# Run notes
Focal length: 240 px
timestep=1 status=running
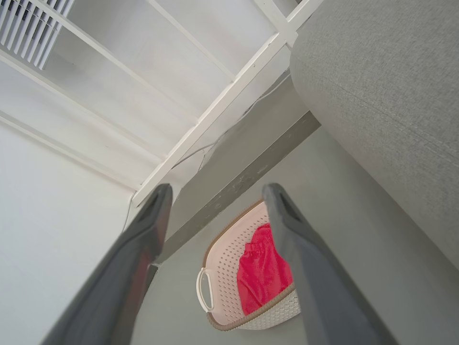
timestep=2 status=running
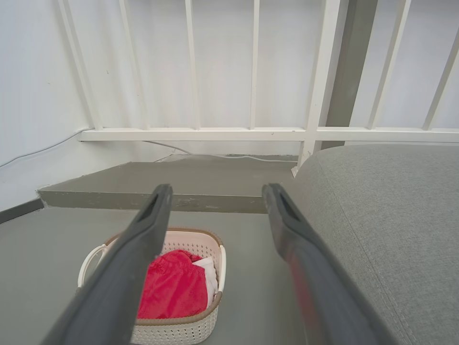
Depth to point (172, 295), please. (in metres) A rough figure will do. Approximately 0.48 metres
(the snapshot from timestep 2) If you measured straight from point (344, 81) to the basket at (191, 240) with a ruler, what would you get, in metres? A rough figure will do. Approximately 0.83 metres
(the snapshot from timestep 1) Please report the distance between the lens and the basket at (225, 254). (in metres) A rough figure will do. Approximately 0.63 metres
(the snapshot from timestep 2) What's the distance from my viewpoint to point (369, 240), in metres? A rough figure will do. Approximately 0.30 metres
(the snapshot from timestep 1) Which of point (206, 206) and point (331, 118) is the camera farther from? Point (206, 206)
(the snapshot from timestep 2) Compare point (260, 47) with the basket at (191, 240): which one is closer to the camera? The basket at (191, 240)
